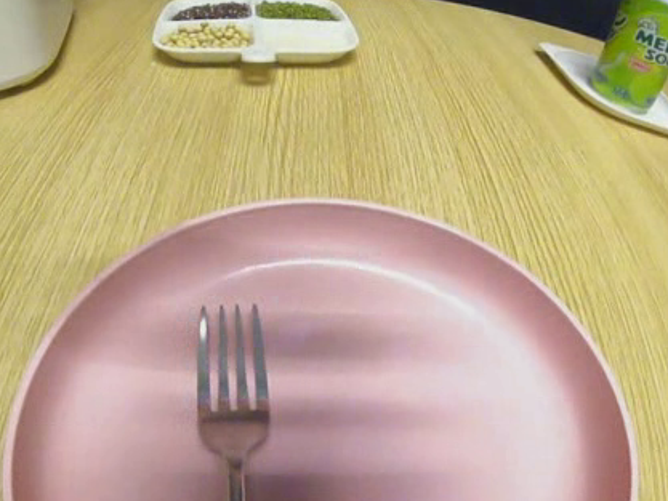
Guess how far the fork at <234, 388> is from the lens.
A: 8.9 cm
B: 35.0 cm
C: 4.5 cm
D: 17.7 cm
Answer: D
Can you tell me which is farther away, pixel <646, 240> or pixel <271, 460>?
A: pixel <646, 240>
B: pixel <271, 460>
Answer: A
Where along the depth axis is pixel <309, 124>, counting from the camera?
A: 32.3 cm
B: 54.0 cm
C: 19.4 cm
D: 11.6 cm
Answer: A
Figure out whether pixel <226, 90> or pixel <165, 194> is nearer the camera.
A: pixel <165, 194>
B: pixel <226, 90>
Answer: A
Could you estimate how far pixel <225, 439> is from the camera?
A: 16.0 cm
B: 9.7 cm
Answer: A
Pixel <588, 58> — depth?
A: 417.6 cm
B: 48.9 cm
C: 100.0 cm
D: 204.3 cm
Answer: B
